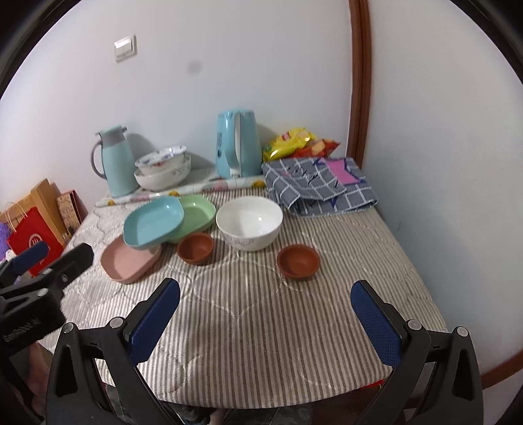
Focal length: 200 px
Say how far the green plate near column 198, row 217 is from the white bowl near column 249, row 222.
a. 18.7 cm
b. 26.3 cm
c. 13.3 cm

c. 13.3 cm

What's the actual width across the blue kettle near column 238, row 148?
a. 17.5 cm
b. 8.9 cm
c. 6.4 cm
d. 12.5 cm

d. 12.5 cm

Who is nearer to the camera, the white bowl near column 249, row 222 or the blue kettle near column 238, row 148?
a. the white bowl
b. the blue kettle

a. the white bowl

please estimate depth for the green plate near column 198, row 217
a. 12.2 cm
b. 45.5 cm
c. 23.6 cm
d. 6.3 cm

b. 45.5 cm

